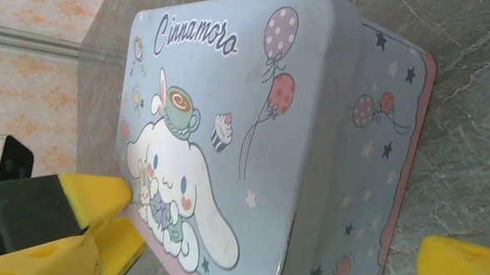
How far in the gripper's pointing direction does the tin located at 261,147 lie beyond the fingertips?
Something like 1.0 in.
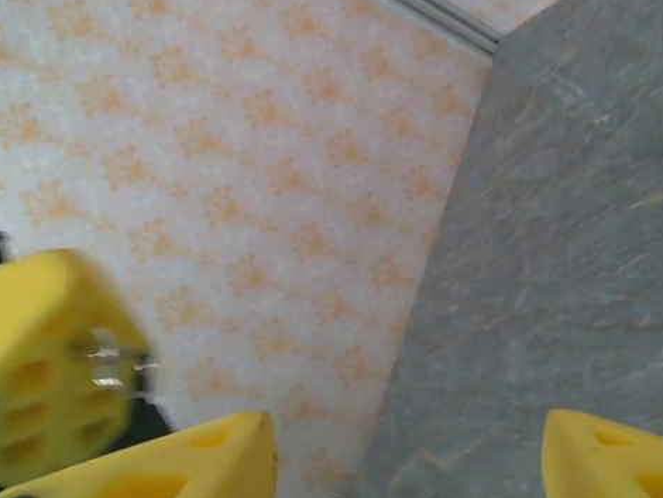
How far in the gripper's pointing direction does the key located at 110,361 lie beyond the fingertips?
Something like 2.2 in.
